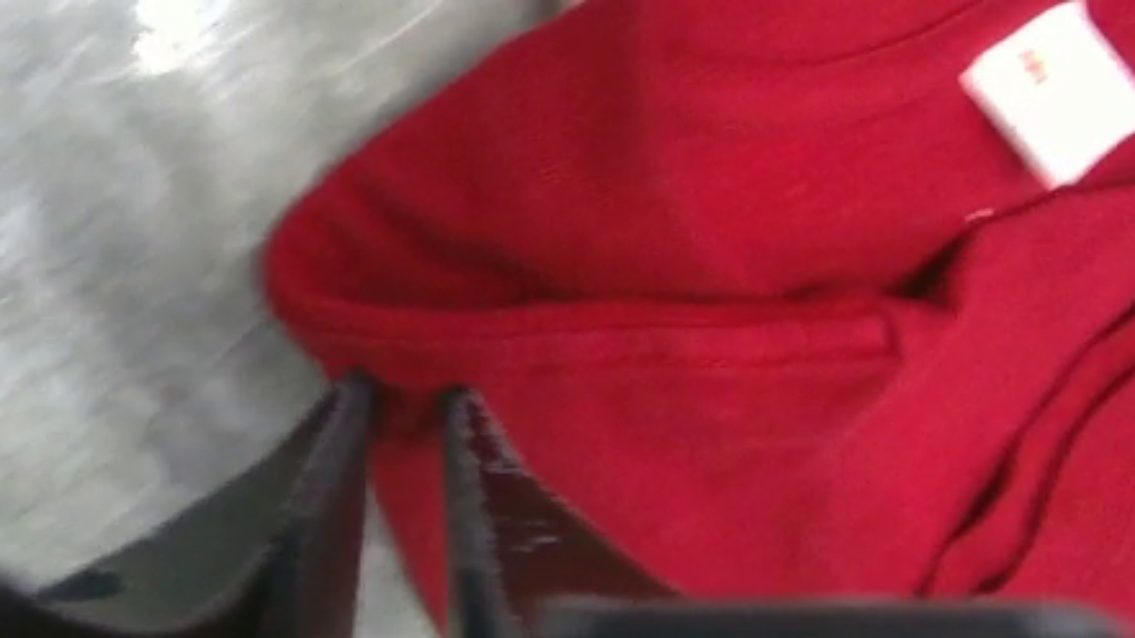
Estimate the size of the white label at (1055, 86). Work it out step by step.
Physical span ≈ 2.6 cm
Edge pixels: (1015, 32), (1106, 153)
Apparent span = sqrt((1106 - 1015)^2 + (153 - 32)^2) = 151 px
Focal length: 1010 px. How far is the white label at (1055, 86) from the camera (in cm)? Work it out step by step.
Distance from the camera = focal length * physical span / apparent span = 1010 * 2.6 / 151 = 17.4 cm
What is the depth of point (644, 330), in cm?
15.6
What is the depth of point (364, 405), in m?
0.136
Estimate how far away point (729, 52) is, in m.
0.147
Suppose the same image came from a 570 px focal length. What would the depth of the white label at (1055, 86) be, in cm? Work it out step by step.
Distance from the camera = focal length * physical span / apparent span = 570 * 2.6 / 151 = 9.8 cm
